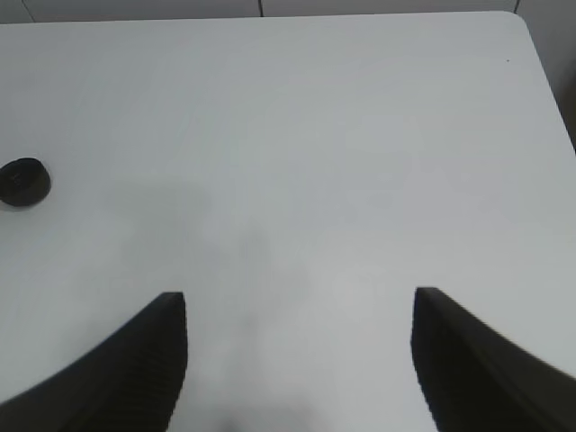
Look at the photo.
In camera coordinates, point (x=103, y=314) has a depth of 0.366 m.
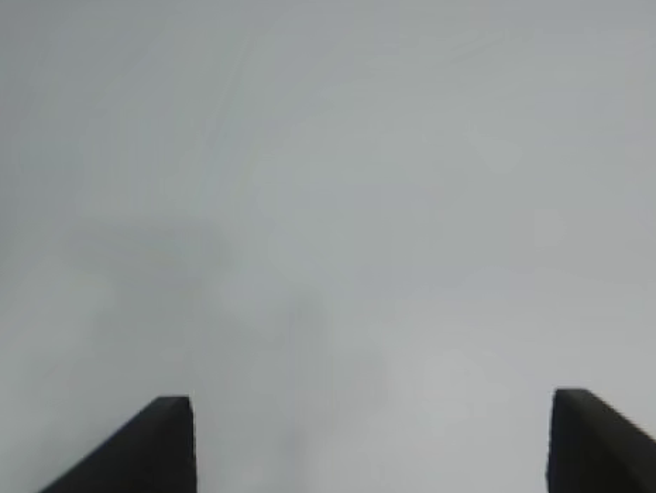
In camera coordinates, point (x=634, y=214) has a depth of 0.430 m.
